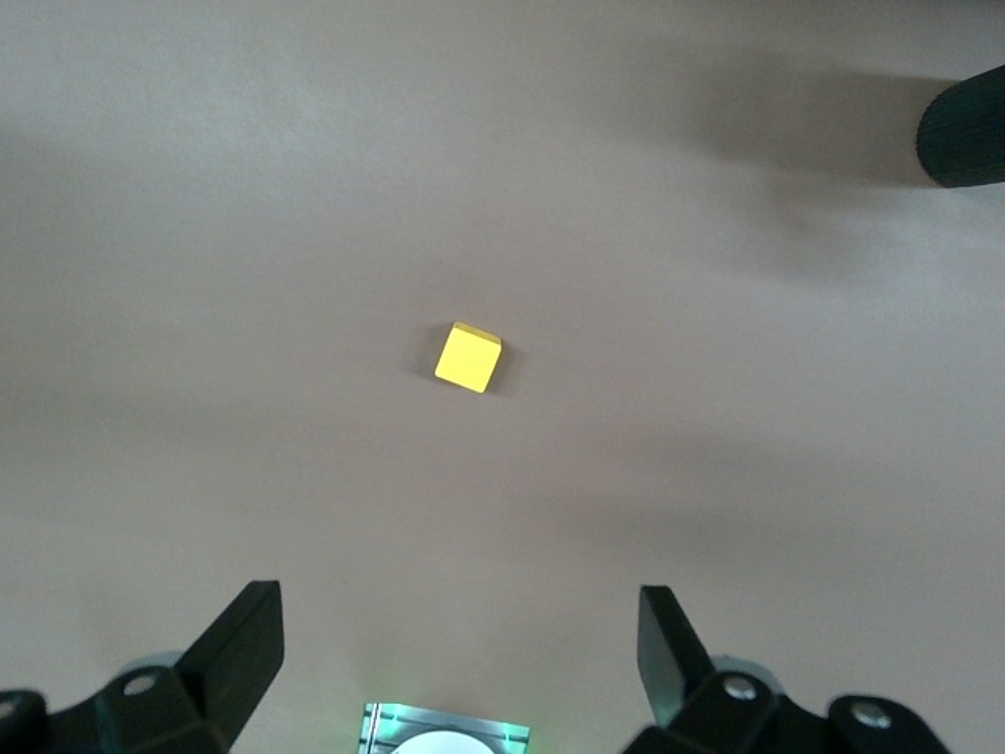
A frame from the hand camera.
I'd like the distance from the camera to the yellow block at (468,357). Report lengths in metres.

0.569

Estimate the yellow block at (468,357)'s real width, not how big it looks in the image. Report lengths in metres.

0.050

